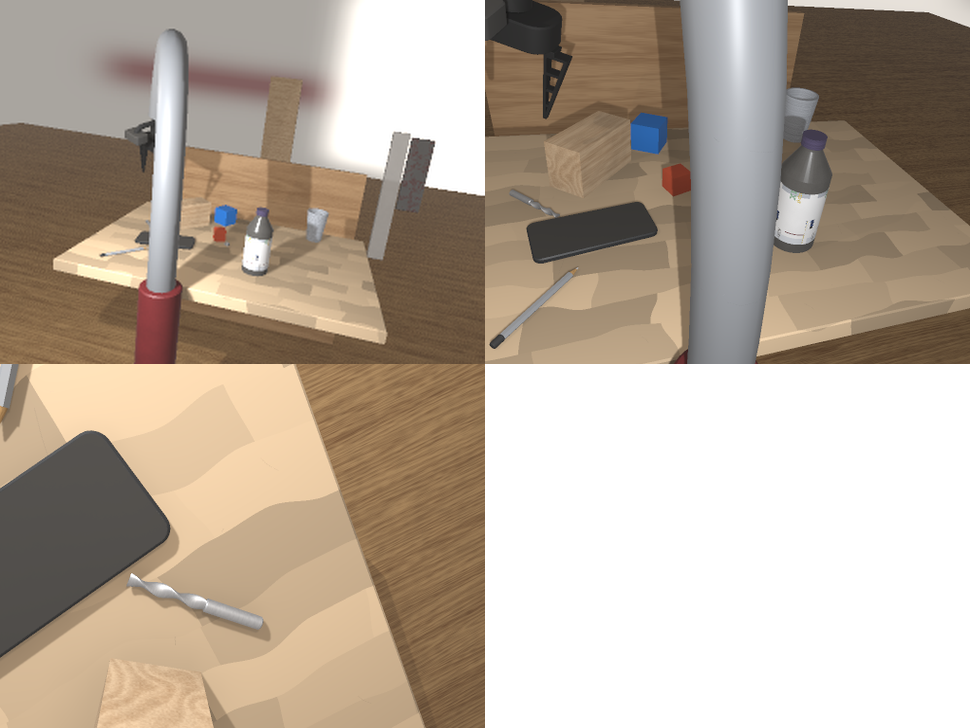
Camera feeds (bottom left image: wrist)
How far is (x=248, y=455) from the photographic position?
0.273 meters

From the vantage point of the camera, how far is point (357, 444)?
3.024ft

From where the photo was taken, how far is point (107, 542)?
0.259 metres

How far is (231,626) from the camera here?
0.295 meters

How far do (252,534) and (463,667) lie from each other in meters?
1.044

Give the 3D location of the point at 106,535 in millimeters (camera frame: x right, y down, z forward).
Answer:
(-80, -6, 258)

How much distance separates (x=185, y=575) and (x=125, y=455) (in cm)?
8.1

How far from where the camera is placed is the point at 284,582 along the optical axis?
296 millimetres

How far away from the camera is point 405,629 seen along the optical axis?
3.426 feet

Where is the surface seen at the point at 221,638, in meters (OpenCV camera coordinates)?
(-0.015, 0.063, 0.295)

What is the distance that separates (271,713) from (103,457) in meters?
0.210

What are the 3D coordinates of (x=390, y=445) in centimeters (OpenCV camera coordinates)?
(31.6, -21.5, 93.7)

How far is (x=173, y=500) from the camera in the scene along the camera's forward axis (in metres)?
0.270

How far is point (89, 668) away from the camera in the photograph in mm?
281

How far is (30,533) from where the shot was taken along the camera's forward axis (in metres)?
0.249
